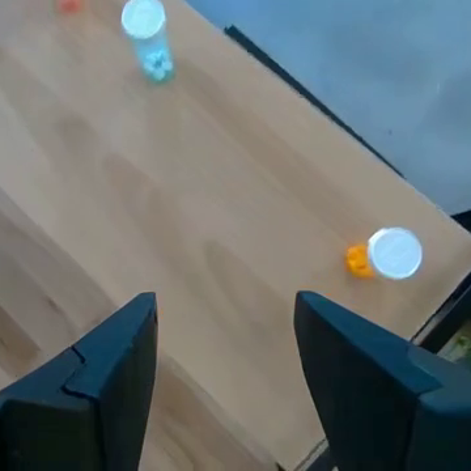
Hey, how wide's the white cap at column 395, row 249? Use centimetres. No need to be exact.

My estimate is 3 cm.

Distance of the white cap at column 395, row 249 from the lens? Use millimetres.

About 236 mm.

